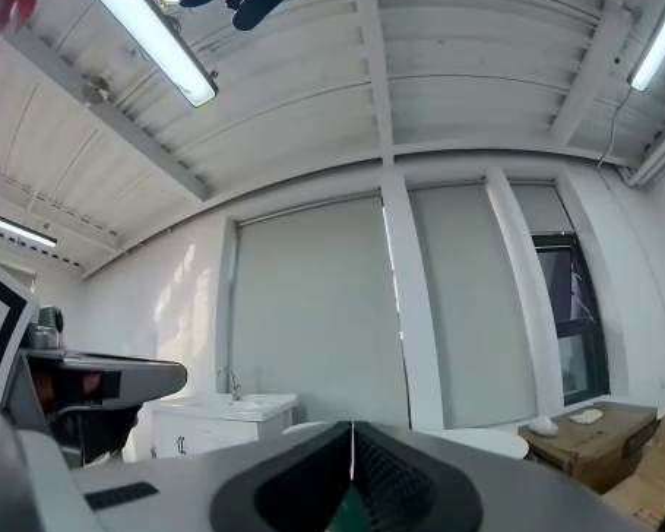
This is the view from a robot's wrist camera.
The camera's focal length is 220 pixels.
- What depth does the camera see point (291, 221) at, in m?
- 2.237 meters
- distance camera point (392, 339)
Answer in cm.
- 156.8 centimeters
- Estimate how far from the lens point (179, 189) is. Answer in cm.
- 204.7 centimeters
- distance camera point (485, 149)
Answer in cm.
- 179.3 centimeters
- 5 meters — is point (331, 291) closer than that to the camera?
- yes
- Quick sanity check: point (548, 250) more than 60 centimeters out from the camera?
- yes
